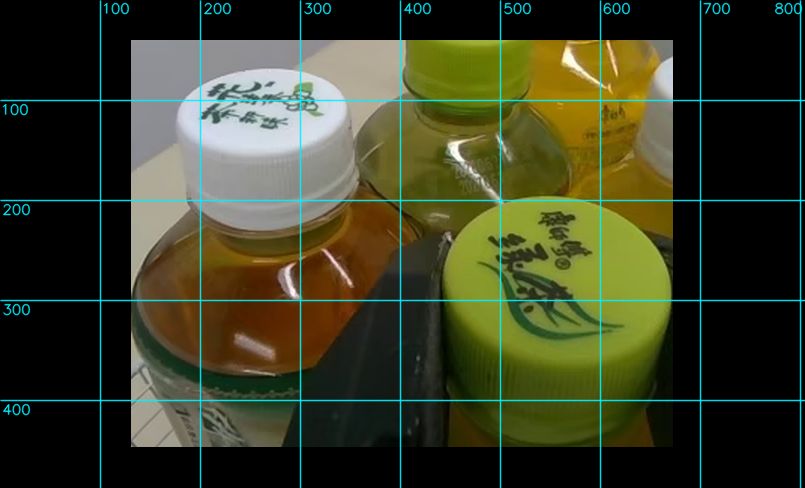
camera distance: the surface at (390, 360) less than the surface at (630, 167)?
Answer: Yes.
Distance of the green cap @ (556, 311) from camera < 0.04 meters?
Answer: No.
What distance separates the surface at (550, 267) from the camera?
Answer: 0.08 meters.
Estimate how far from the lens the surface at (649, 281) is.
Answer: 0.08 meters.
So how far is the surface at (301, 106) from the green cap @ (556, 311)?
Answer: 0.06 meters.
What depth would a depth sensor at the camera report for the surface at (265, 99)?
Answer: 0.11 meters.
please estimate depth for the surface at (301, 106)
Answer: 0.11 meters.
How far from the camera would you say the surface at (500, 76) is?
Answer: 0.13 meters.
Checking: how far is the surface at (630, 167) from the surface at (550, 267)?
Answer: 0.06 meters.
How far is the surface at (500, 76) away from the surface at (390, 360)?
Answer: 0.09 meters.
